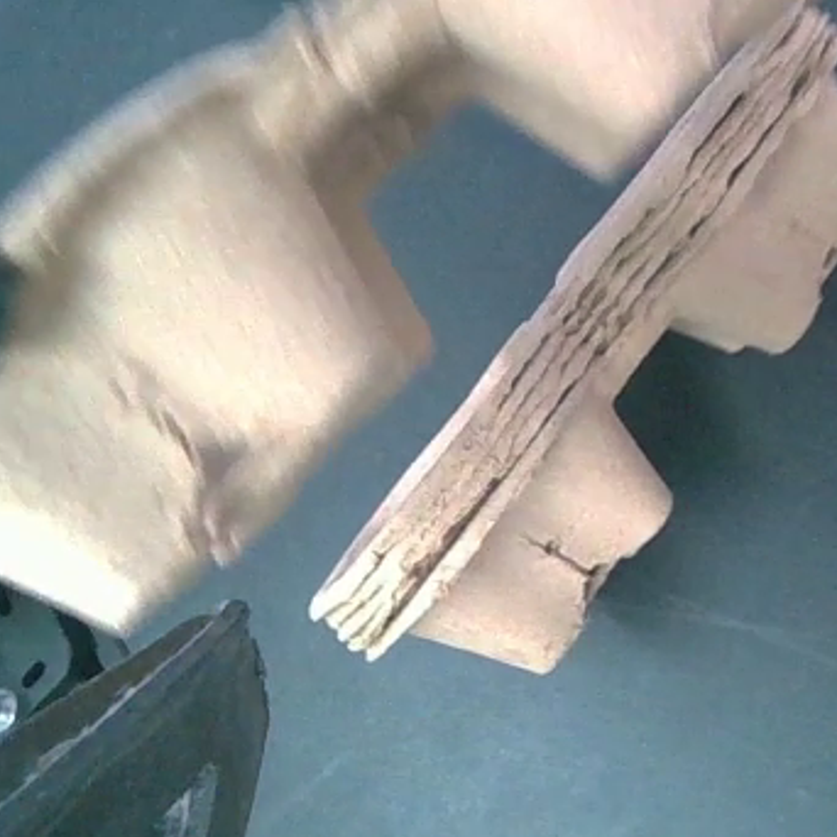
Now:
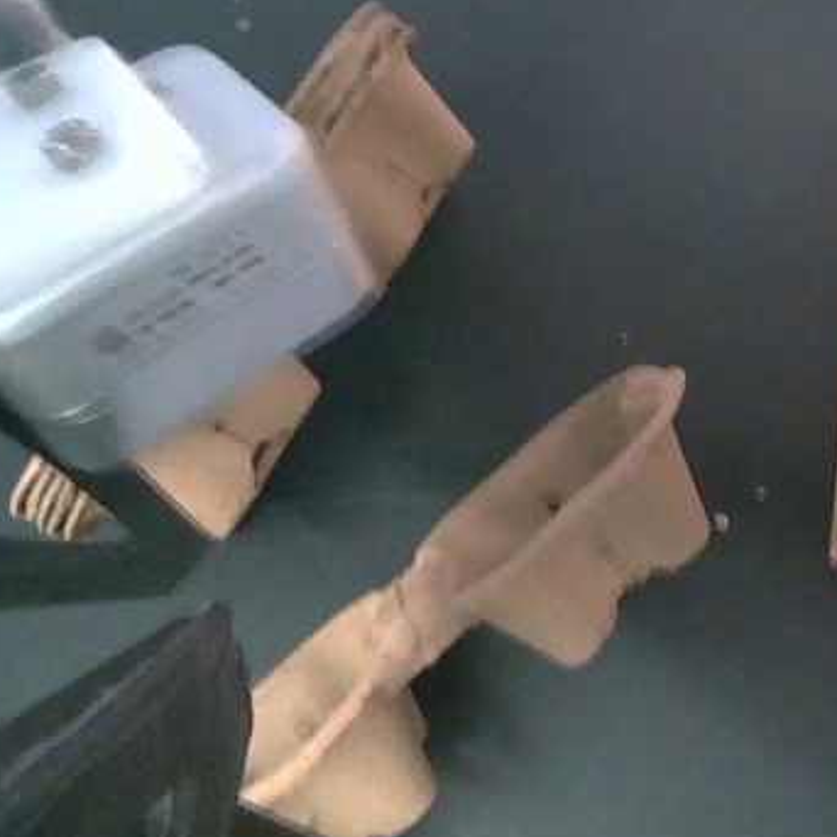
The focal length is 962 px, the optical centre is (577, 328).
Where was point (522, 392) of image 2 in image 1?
out of view
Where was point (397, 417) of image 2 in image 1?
[746, 519]
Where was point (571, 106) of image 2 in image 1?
out of view
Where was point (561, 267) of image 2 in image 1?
out of view
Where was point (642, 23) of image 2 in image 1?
out of view
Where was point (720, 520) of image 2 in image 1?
out of view
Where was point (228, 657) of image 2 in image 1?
on the gripper
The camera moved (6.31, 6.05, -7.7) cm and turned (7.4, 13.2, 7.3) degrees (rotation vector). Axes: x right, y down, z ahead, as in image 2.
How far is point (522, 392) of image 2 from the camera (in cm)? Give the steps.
In image 1: out of view, so can't triangulate
Depth ≈ 36.8 cm
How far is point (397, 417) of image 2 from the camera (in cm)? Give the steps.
In image 1: (746, 519)
Lens distortion: small
Corrected for the turn = (746, 519) rotated by (-7.4, -13.2, -7.3) degrees = (556, 639)
Disparity in y = 639 - 417 = 222 px
Pixels from centre = 639 - 328 = 311 px
Depth = (focal length · move down - pixels from centre · move ahead) / disparity = (962 · 6.05 - 311 · (-7.7)) / 222 = (5820.1 - (-2394.7)) / 222 = 8214.8 / 222 = 37.0 cm
